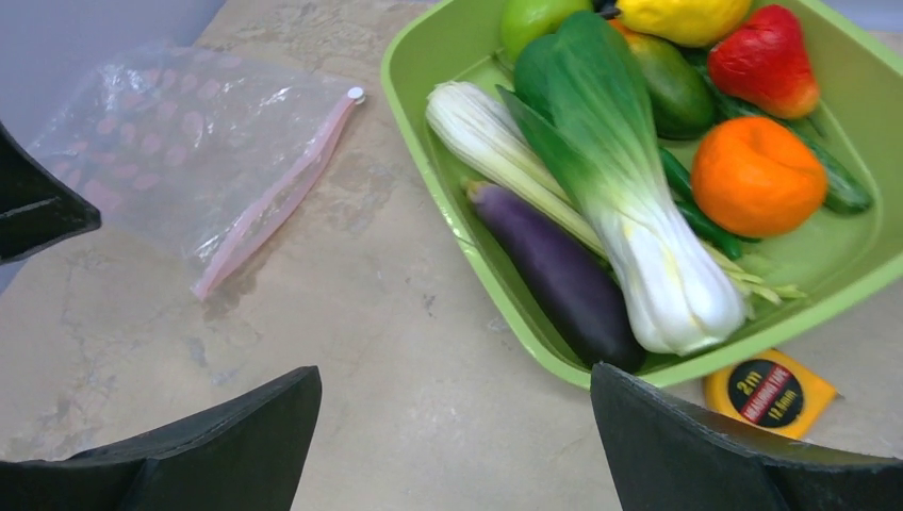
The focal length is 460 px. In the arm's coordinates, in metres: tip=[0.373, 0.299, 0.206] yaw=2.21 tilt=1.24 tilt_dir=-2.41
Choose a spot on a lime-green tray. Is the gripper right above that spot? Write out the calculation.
Lime-green tray: at (838, 256)
Where the gripper would land: (529, 445)
Gap right in the image ≈ 0.215 m
Gap up in the image ≈ 0.106 m
Image right, in the arm's axes = (cos(yaw), sin(yaw)) = (cos(2.21), sin(2.21)) = (-0.597, 0.803)
Image up, in the arm's axes = (-sin(yaw), cos(yaw)) = (-0.803, -0.597)
Move = gap right * image right + gap up * image up = 0.215 * (-0.597, 0.803) + 0.106 * (-0.803, -0.597) = (-0.213, 0.109) m
New position = tip + move = (0.373, 0.299) + (-0.213, 0.109) = (0.160, 0.408) m
Length of the move = sqrt((-0.213)^2 + 0.109^2) = 0.239 m
Lined up (within 0.02 m)? 0.239 >= 0.02, so no
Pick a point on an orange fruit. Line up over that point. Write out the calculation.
Orange fruit: at (757, 175)
Where the gripper would land: (529, 445)
Gap right in the image ≈ 0.155 m
Gap up in the image ≈ 0.134 m
Image right, in the arm's axes = (cos(yaw), sin(yaw)) = (cos(2.21), sin(2.21)) = (-0.597, 0.803)
Image up, in the arm's axes = (-sin(yaw), cos(yaw)) = (-0.803, -0.597)
Move = gap right * image right + gap up * image up = 0.155 * (-0.597, 0.803) + 0.134 * (-0.803, -0.597) = (-0.200, 0.044) m
New position = tip + move = (0.373, 0.299) + (-0.200, 0.044) = (0.173, 0.343) m
Length of the move = sqrt((-0.200)^2 + 0.044^2) = 0.205 m
Already lined up (within 0.02 m)? 0.205 >= 0.02, so no
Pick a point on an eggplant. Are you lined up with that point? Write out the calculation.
Eggplant: at (572, 286)
Where the gripper would land: (529, 445)
Gap right in the image ≈ 0.041 m
Gap up in the image ≈ 0.089 m
Image right, in the arm's axes = (cos(yaw), sin(yaw)) = (cos(2.21), sin(2.21)) = (-0.597, 0.803)
Image up, in the arm's axes = (-sin(yaw), cos(yaw)) = (-0.803, -0.597)
Move = gap right * image right + gap up * image up = 0.041 * (-0.597, 0.803) + 0.089 * (-0.803, -0.597) = (-0.096, -0.020) m
New position = tip + move = (0.373, 0.299) + (-0.096, -0.020) = (0.277, 0.279) m
Length of the move = sqrt((-0.096)^2 + (-0.020)^2) = 0.098 m
Lined up (within 0.02 m)? 0.098 >= 0.02, so no
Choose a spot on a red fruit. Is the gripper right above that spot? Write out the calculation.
Red fruit: at (760, 69)
Where the gripper would land: (529, 445)
Gap right in the image ≈ 0.180 m
Gap up in the image ≈ 0.214 m
Image right, in the arm's axes = (cos(yaw), sin(yaw)) = (cos(2.21), sin(2.21)) = (-0.597, 0.803)
Image up, in the arm's axes = (-sin(yaw), cos(yaw)) = (-0.803, -0.597)
Move = gap right * image right + gap up * image up = 0.180 * (-0.597, 0.803) + 0.214 * (-0.803, -0.597) = (-0.279, 0.017) m
New position = tip + move = (0.373, 0.299) + (-0.279, 0.017) = (0.094, 0.316) m
Length of the move = sqrt((-0.279)^2 + 0.017^2) = 0.280 m
Lined up (within 0.02 m)? 0.280 >= 0.02, so no
